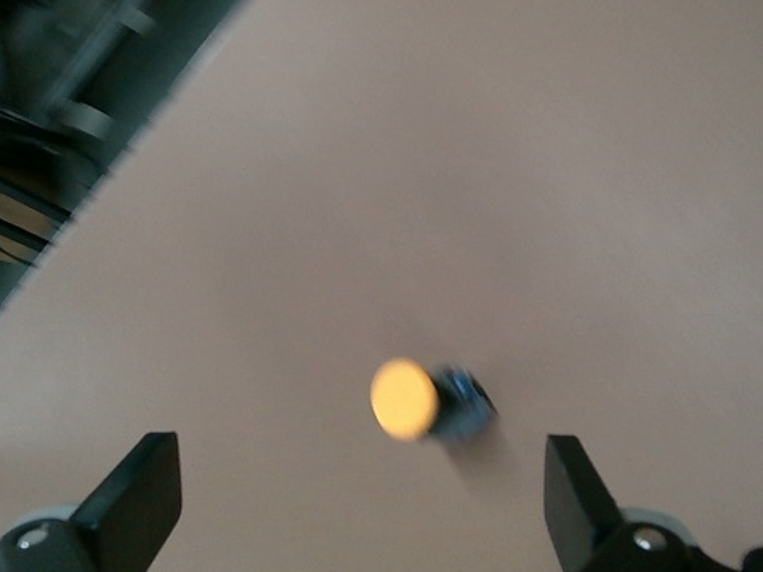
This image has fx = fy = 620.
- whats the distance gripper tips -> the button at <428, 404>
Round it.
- 6 in
